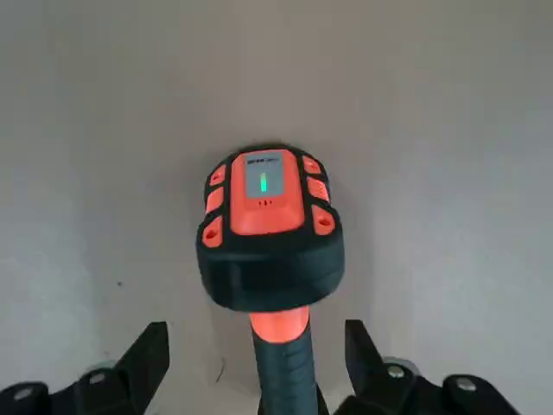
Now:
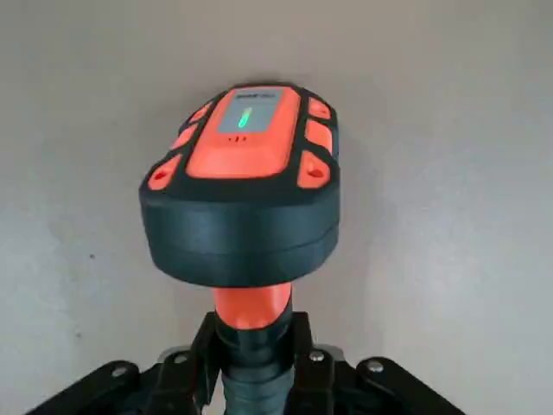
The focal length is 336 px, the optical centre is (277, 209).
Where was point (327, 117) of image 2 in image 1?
[319, 171]
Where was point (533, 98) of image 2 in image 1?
[486, 152]
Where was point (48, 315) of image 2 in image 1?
[80, 335]
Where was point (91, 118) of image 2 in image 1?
[123, 171]
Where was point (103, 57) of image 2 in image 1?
[134, 122]
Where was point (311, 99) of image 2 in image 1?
[303, 158]
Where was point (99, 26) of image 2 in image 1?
[132, 98]
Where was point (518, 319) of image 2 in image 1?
[484, 335]
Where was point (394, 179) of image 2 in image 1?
[375, 218]
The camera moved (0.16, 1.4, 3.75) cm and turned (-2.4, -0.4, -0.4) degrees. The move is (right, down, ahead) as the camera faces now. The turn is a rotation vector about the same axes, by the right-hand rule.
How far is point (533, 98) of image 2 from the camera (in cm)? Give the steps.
Same point in image 1: (486, 152)
Lens distortion: small
With the camera's turn undone = (486, 152) rotated by (2.4, 0.4, 0.4) degrees = (491, 139)
Disparity in x = 491 - 533 = -42 px
Pixels from centre = 491 - 277 = 214 px
Depth = (focal length × move right - pixels from centre × move ahead) / disparity = (336 × 0.16 - 214 × 3.75) / (-42) = (53.76 - 802.5) / (-42) = -748.74 / (-42) = 17.8 cm
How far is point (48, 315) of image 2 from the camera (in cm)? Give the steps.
Same point in image 1: (80, 335)
Lens distortion: small
With the camera's turn undone = (80, 335) rotated by (2.4, 0.4, 0.4) degrees = (85, 317)
Disparity in x = 85 - 48 = 37 px
Pixels from centre = 85 - 277 = -192 px
Depth = (focal length × move right - pixels from centre × move ahead) / disparity = (336 × 0.16 - (-192) × 3.75) / 37 = (53.76 - (-720)) / 37 = 773.76 / 37 = 20.9 cm
